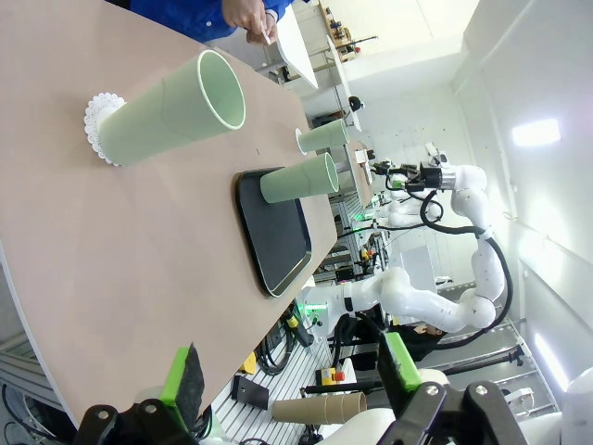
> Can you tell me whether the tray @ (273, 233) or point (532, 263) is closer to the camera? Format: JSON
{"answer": "tray @ (273, 233)"}
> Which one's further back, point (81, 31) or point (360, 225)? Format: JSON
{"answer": "point (360, 225)"}
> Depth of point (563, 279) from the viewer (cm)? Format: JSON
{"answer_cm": 254}
